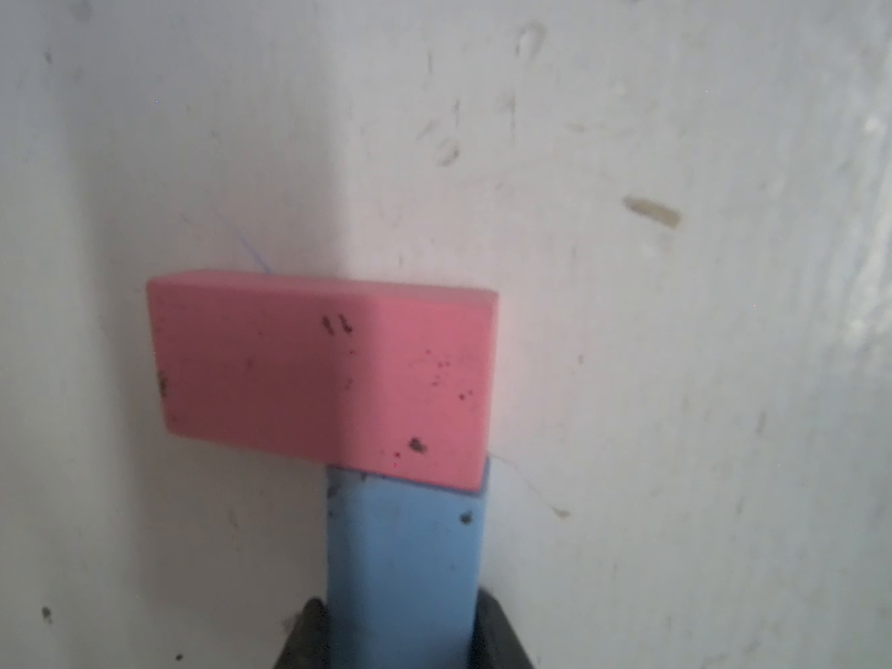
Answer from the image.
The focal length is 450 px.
[request] Which of the pink crossbar block at (323, 374) or the blue block at (403, 538) is nearest the gripper's fingertips?
[reply] The blue block.
